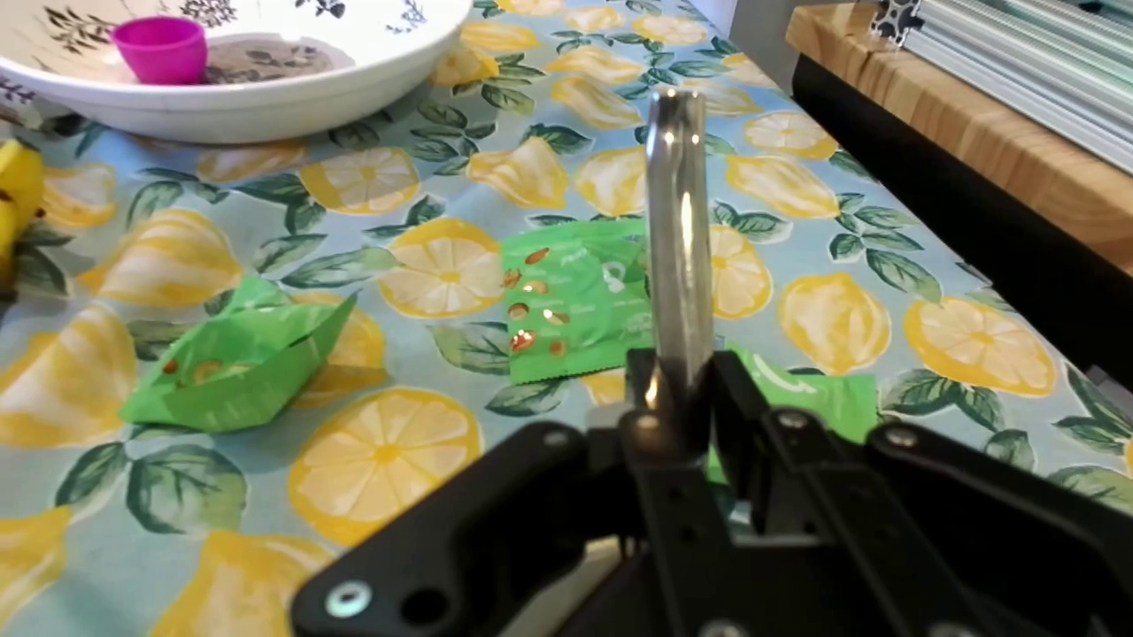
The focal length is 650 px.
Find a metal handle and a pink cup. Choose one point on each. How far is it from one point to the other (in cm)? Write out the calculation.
Metal handle: pixel (674, 138), depth ≈ 16.0 cm
Pink cup: pixel (159, 41), depth ≈ 47.3 cm
Offset across the image ≈ 36.1 cm
Depth offset = 47.3 - 16.0 = 31.3 cm
Straight-line distance = sqrt(offset across the image^2 + depth offset^2) = sqrt(36.1^2 + 31.3^2) = 47.8 cm
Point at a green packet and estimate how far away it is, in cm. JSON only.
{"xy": [576, 264], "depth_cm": 34.5}
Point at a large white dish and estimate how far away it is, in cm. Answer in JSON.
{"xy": [343, 51], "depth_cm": 54.4}
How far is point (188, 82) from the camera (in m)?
0.472
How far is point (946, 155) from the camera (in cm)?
45.9
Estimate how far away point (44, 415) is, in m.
0.271
